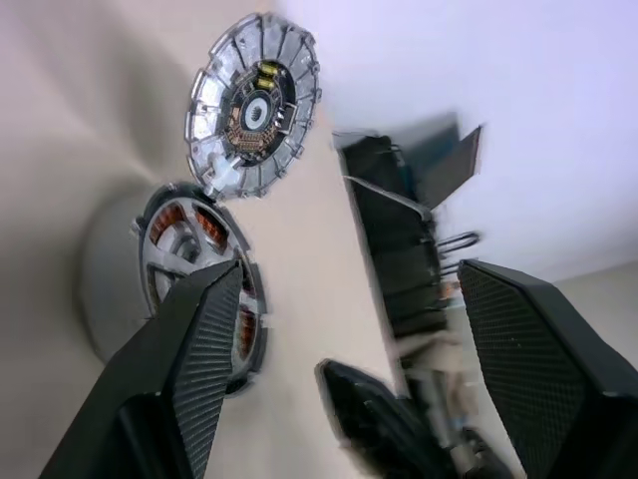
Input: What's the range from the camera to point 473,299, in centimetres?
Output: 10.0 centimetres
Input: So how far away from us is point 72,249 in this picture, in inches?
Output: 5.3 inches
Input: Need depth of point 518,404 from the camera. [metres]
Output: 0.074 metres
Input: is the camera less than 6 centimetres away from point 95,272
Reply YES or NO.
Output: NO
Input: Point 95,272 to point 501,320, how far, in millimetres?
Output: 122 millimetres
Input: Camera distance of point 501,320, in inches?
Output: 3.2 inches
